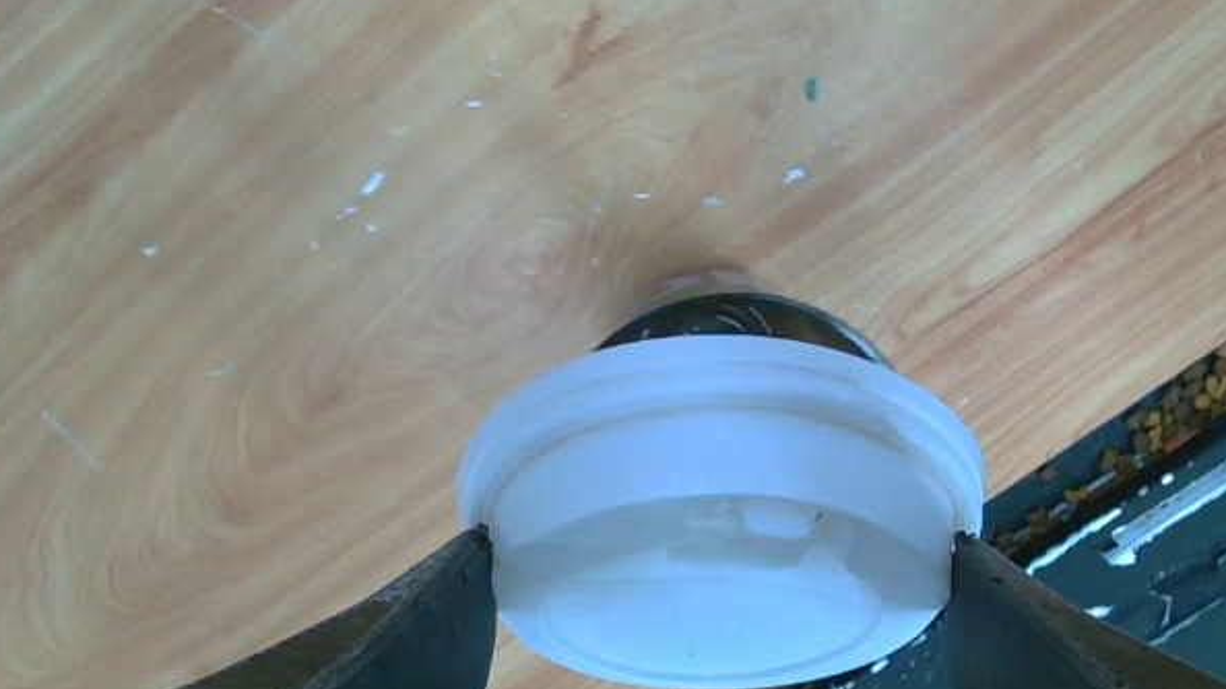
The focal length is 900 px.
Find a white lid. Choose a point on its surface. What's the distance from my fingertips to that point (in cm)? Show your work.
Where the fingertips would meet: at (724, 553), depth ≈ 14.9 cm
White lid: at (719, 485), depth ≈ 11.7 cm
Ahead = object depth - fingertip depth = 11.7 - 14.9 = -3.2 cm
Right of the fingertips ≈ 0.0 cm
Down from the fingertips ≈ -1.2 cm
Distance = √(ahead² + right² + down²) = √((-3.2)² + 0.0² + (-1.2)²) = 3.4 cm
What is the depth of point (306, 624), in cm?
32.0
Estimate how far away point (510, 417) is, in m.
0.131
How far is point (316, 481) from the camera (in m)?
0.299
